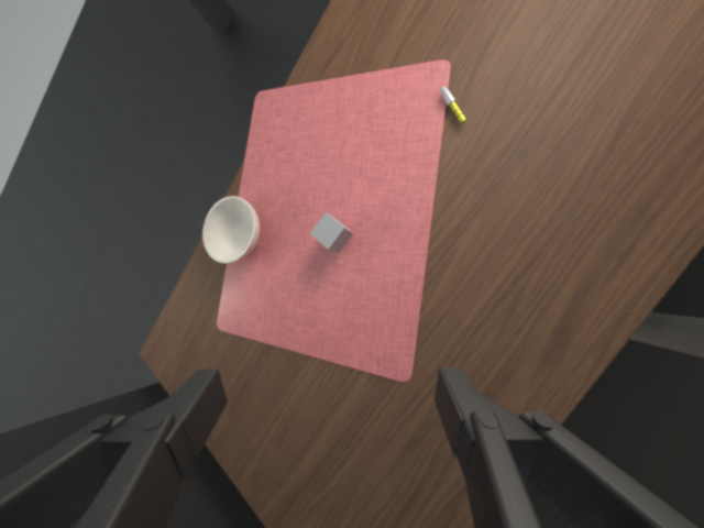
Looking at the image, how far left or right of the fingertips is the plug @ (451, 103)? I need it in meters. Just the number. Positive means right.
0.129
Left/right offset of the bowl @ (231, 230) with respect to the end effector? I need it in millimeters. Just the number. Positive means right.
-194
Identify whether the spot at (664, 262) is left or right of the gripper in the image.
right
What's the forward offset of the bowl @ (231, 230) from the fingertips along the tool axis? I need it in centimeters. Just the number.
32.8
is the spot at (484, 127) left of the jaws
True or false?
false
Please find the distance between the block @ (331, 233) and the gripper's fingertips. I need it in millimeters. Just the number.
231
